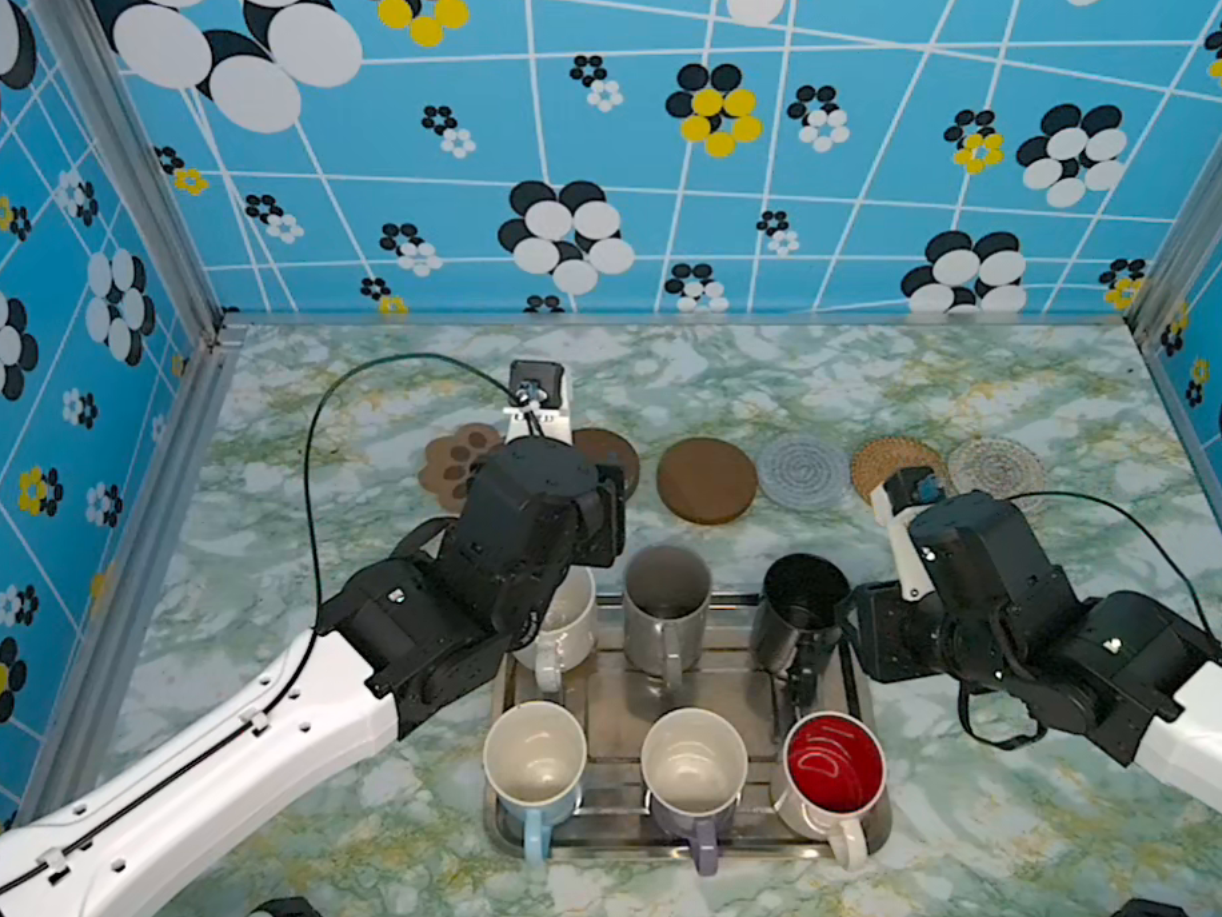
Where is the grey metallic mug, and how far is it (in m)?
(665, 589), 0.888 m
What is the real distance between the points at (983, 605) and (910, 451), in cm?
51.3
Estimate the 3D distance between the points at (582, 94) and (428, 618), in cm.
68.1
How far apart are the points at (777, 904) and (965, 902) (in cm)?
15.4
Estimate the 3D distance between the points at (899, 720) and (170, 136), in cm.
96.1
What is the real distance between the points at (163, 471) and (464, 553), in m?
0.742
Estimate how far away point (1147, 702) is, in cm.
50.7
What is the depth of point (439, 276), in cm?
122.4
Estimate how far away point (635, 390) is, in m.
1.164
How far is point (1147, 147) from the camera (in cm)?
107.5
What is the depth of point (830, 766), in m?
0.860
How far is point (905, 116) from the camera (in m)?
1.059
